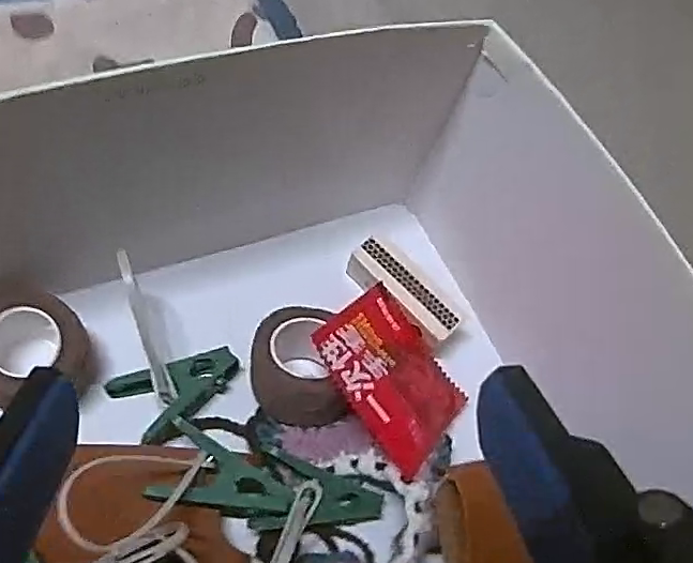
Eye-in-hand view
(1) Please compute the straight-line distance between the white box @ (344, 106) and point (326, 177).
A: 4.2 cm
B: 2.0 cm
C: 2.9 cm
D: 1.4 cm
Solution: A: 4.2 cm
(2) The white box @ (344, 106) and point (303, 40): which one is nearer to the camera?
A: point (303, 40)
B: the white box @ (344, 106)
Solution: A: point (303, 40)
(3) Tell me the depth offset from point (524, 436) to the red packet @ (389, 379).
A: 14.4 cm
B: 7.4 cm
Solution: A: 14.4 cm
